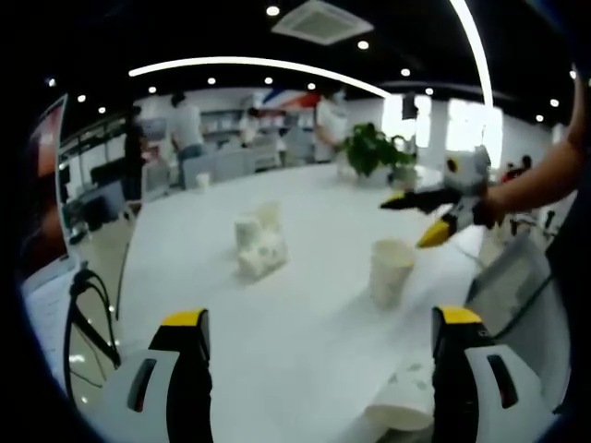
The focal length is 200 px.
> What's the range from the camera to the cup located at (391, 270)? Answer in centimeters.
Around 25.6 centimeters
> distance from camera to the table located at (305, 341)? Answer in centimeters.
Around 24.3 centimeters
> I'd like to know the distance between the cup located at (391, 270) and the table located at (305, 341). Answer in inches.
Around 6.2 inches
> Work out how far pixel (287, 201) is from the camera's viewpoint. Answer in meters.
Around 0.742 meters
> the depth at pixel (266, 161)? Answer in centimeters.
Around 296.0 centimeters
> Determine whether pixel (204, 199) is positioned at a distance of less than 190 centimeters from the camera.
Yep
